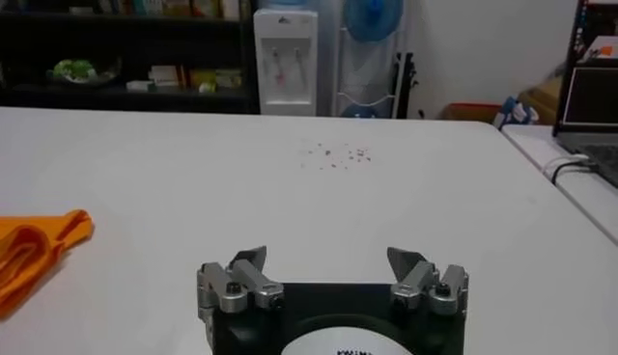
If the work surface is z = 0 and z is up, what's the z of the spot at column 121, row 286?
Its height is 0.0 cm.
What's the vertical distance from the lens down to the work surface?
It's 26.3 cm up.
